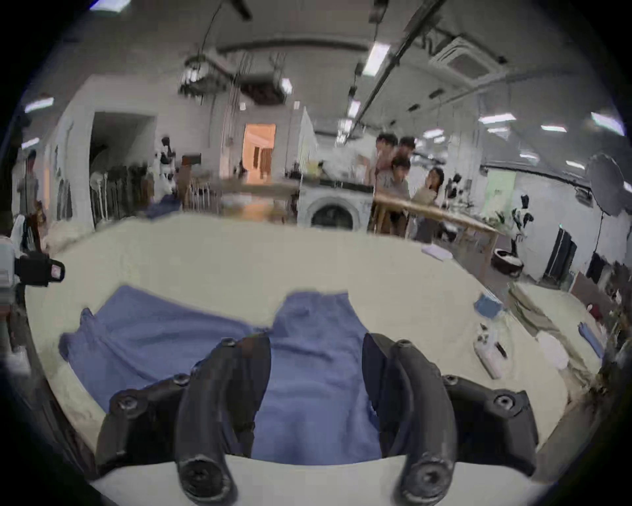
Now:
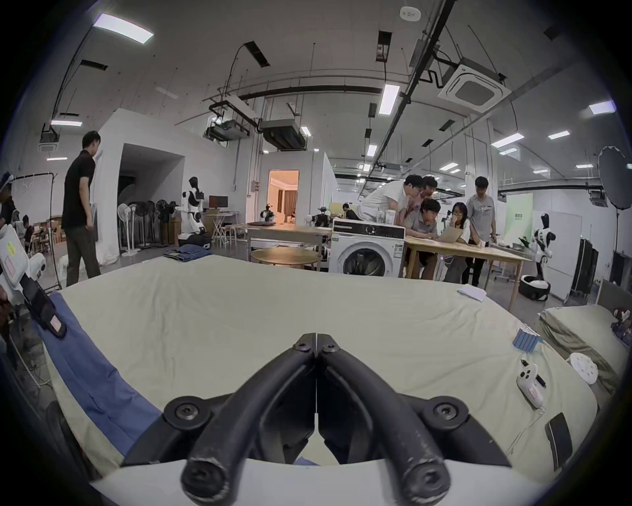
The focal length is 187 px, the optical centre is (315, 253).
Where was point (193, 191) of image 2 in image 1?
[165, 151]
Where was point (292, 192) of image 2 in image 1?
[268, 149]
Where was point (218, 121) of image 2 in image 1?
[193, 77]
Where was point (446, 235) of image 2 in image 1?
[418, 196]
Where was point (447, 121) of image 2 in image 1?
[436, 90]
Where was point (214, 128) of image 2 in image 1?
[189, 85]
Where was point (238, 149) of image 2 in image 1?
[213, 104]
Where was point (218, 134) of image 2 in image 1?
[193, 89]
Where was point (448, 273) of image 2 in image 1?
[418, 234]
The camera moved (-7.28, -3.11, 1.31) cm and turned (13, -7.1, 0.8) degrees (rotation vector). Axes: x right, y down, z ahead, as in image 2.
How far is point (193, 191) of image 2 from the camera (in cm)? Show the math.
In image 1: (165, 151)
Lens distortion: too large to triangulate
Depth ~ 312.7 cm
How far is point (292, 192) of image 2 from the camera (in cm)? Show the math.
In image 1: (268, 149)
Lens distortion: too large to triangulate
Depth ~ 663.2 cm
